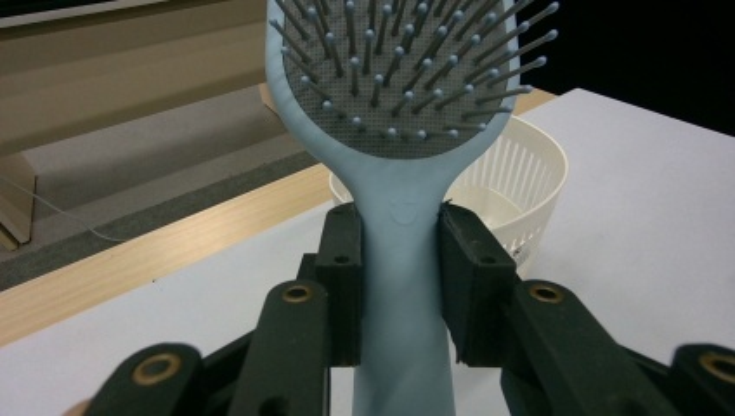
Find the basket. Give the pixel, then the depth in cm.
[522, 184], 30 centimeters
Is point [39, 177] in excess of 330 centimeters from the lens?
no
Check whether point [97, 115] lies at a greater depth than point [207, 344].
yes
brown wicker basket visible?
no
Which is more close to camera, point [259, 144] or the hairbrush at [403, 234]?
the hairbrush at [403, 234]
